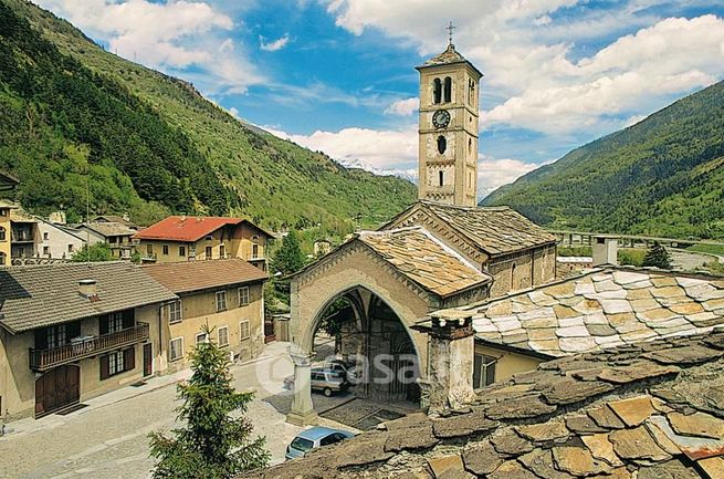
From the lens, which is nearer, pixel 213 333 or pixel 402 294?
pixel 402 294

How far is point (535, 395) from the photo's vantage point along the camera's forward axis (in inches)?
194

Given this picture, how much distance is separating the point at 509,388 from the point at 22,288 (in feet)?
80.8

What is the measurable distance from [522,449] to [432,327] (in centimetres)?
455

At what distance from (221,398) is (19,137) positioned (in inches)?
3141

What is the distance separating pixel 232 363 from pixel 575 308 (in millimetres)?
23947

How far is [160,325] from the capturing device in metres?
29.5

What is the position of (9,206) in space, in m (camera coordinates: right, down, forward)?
(-30.17, -2.84, 45.06)

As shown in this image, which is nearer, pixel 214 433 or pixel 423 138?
pixel 214 433

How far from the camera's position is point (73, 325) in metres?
24.7

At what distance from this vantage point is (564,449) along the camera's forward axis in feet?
13.3

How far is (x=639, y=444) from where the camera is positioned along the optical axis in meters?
3.88

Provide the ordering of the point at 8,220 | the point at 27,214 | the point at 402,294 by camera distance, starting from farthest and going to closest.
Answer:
1. the point at 27,214
2. the point at 8,220
3. the point at 402,294

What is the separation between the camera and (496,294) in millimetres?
23125

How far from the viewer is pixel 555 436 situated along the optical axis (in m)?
4.21

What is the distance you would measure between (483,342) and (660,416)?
889 centimetres

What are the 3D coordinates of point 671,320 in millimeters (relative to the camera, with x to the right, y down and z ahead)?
(6854, 1787, 11664)

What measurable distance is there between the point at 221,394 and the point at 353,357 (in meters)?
15.1

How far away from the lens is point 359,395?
2547 centimetres

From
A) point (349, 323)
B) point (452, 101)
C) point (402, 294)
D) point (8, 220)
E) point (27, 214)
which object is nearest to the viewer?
point (402, 294)

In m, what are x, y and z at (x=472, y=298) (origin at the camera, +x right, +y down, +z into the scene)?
(4.27, 2.26, 20.34)

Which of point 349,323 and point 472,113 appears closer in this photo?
point 349,323

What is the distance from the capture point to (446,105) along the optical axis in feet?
128
